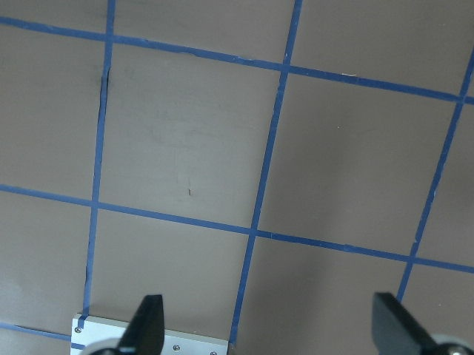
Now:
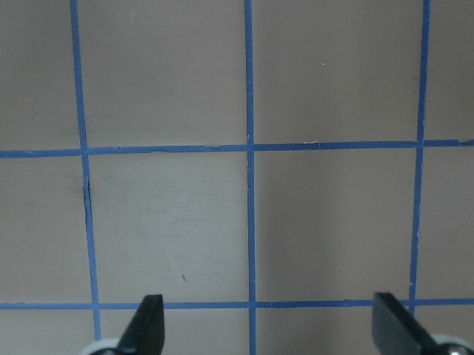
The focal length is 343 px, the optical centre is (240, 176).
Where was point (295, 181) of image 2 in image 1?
[324, 114]
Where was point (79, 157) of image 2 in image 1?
[103, 43]
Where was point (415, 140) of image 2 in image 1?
[457, 93]
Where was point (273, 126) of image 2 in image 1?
[314, 49]
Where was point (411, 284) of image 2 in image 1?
[415, 241]
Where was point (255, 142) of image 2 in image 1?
[291, 63]
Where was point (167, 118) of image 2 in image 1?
[204, 18]
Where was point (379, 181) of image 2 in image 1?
[410, 130]
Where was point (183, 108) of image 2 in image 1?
[223, 10]
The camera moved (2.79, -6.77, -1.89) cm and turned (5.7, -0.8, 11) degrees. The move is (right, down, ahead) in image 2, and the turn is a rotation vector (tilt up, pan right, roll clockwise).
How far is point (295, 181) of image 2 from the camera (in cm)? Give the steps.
Same point in image 1: (324, 114)
Lens distortion: small
Without the rotation = (324, 114) rotated by (-5.7, 0.8, -11) degrees = (318, 133)
Parallax in y = 133 − 181 = -48 px
Pixels from centre = 133 − 176 = -43 px
Depth = (focal length × move down − pixels from centre × move ahead) / parallax = (343 × (-6.77) − (-43) × (-1.89)) / (-48) = (-2322.11 − 81.27) / (-48) = -2403.38 / (-48) = 50.1 cm
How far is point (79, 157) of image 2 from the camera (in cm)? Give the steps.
Same point in image 1: (103, 43)
Lens distortion: small
Without the rotation = (103, 43) rotated by (-5.7, 0.8, -11) degrees = (94, 108)
Parallax in y = 108 − 157 = -49 px
Pixels from centre = 108 − 176 = -68 px
Depth = (focal length × move down − pixels from centre × move ahead) / parallax = (343 × (-6.77) − (-68) × (-1.89)) / (-49) = (-2322.11 − 128.52) / (-49) = -2450.63 / (-49) = 50.0 cm
